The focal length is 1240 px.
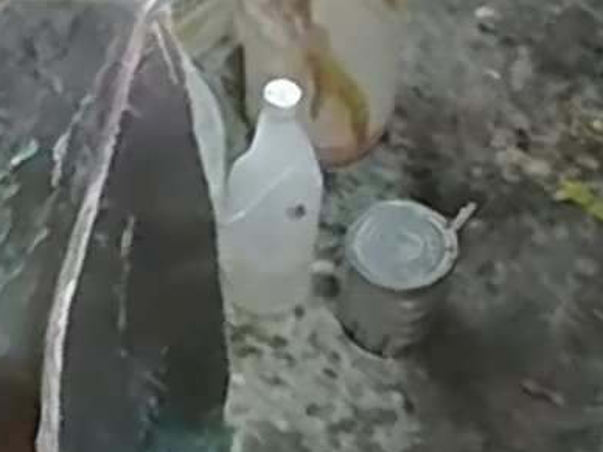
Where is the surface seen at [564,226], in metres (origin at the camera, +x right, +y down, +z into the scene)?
(0.263, 0.000, 1.242)

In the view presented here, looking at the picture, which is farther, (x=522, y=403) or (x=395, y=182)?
(x=395, y=182)

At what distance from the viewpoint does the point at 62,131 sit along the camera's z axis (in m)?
0.455

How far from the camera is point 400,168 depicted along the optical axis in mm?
1297

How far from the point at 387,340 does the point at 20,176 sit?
71.0 cm

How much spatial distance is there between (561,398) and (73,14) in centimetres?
75.5

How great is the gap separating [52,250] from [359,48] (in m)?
0.756

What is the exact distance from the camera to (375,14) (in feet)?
3.771

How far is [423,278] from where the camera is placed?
3.516ft

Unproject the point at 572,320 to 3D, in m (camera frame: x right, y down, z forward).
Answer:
(0.256, 0.090, 1.168)

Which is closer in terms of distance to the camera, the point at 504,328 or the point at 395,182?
the point at 504,328

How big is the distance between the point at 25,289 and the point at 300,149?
619 millimetres

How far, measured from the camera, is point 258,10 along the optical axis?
1173mm

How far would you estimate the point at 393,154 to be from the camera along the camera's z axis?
130.2cm

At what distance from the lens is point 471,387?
3.664 feet

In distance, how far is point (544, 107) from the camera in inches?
52.92

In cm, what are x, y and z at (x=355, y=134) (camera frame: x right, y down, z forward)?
(5.3, -9.1, 124.0)

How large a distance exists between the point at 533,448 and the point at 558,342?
0.392ft

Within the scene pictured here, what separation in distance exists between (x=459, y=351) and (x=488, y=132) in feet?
0.933

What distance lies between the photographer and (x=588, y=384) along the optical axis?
1.120 meters
